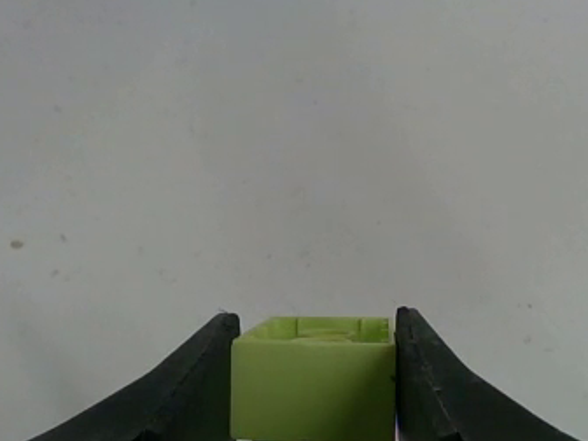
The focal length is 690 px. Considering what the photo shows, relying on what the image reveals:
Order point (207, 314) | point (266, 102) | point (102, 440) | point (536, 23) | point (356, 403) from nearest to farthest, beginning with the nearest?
point (102, 440) < point (356, 403) < point (207, 314) < point (266, 102) < point (536, 23)

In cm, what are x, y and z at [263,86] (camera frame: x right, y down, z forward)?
(-1.7, -7.7, 40.4)

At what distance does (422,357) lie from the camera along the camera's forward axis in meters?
0.110

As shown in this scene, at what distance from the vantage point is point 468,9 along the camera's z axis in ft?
1.446

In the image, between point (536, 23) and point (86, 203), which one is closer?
point (86, 203)

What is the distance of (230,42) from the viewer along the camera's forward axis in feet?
1.350

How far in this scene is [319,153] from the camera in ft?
1.286

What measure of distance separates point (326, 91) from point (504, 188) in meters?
0.118

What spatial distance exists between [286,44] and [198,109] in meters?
0.068

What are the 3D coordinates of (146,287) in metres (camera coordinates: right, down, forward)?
(-0.074, 0.034, 0.355)

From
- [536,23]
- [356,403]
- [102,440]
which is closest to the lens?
[102,440]

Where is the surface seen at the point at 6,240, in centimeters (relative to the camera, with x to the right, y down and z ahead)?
(-14.4, 1.0, 35.6)

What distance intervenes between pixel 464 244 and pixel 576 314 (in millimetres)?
74

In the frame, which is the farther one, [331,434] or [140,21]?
[140,21]

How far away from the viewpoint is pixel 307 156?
390mm

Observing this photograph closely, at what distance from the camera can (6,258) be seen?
1.157 feet

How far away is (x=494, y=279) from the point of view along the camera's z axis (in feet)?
1.233

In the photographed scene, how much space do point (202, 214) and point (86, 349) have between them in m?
0.089

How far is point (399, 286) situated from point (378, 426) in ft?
0.801

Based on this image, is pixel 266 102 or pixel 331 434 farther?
pixel 266 102

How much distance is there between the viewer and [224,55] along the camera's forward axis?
1.340 ft

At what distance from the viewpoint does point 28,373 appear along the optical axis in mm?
334

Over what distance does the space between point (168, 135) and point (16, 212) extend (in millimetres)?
88
